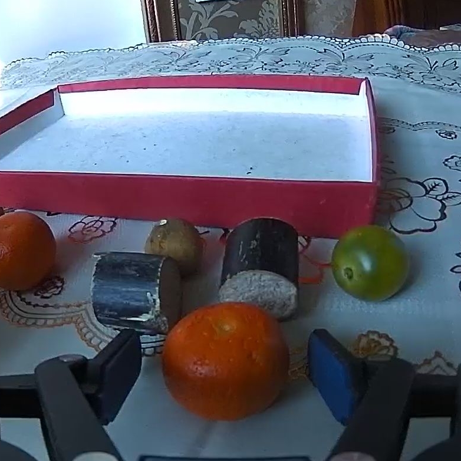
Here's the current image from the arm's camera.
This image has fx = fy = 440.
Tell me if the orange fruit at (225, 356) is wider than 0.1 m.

no

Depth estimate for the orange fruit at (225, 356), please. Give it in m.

0.139 m

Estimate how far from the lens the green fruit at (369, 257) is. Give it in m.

0.180 m

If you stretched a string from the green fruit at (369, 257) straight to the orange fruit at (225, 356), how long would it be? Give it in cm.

7.9 cm

